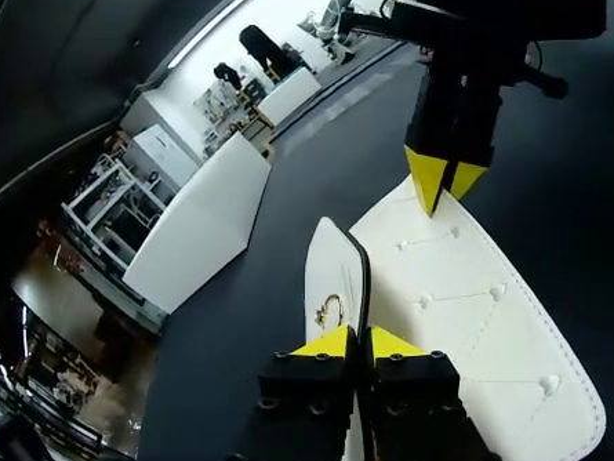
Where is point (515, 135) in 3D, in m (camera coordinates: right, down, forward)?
(0.206, -0.097, 0.228)

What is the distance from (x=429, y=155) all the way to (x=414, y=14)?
0.081m

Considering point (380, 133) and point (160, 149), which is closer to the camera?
point (380, 133)

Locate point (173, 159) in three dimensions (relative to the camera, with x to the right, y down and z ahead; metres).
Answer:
(-2.404, -1.214, 4.683)

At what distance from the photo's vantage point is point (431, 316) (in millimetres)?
130

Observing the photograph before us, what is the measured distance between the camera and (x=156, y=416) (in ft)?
1.225

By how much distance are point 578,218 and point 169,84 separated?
21.129ft

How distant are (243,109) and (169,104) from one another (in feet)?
5.576

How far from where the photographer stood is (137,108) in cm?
474.5

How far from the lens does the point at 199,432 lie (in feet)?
0.895

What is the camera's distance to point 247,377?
0.283 metres

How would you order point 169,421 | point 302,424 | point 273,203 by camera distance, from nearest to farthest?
point 302,424 < point 169,421 < point 273,203

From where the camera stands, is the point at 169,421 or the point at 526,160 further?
the point at 169,421

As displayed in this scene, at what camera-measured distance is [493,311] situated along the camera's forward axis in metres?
0.102

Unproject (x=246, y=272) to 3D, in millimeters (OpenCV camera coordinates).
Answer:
(-99, 67, 465)

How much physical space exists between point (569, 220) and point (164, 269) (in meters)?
0.640

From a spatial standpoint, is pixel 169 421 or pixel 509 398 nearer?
pixel 509 398

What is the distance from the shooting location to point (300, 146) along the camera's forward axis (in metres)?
0.779

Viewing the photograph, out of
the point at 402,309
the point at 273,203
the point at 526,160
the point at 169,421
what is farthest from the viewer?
the point at 273,203

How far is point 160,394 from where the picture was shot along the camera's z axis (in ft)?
1.349

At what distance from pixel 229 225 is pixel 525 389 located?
0.503 metres

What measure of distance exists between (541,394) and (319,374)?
0.260 ft

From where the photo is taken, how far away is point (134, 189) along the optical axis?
371.5cm
